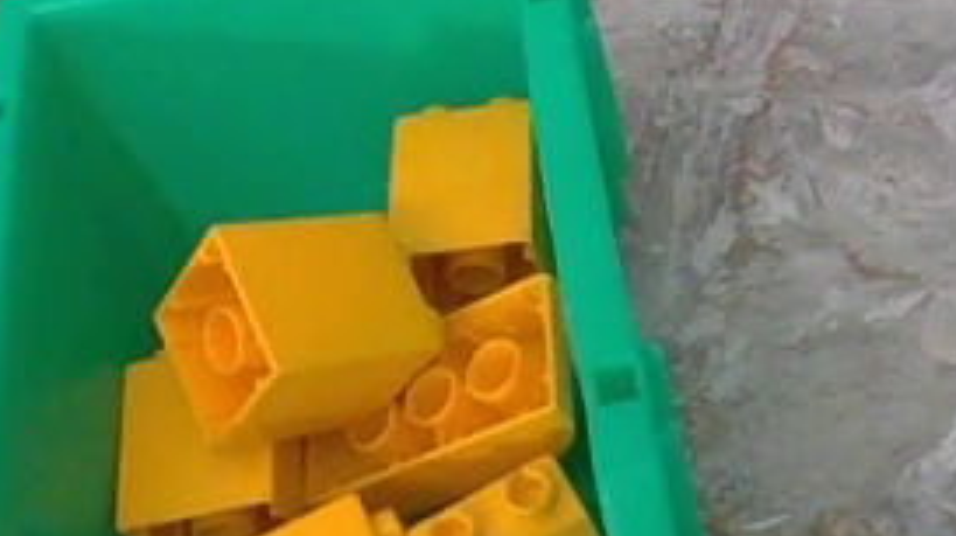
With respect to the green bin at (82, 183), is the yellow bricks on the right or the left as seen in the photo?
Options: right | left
right

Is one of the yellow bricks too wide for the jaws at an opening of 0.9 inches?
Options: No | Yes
Yes

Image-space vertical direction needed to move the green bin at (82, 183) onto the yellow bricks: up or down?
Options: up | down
down

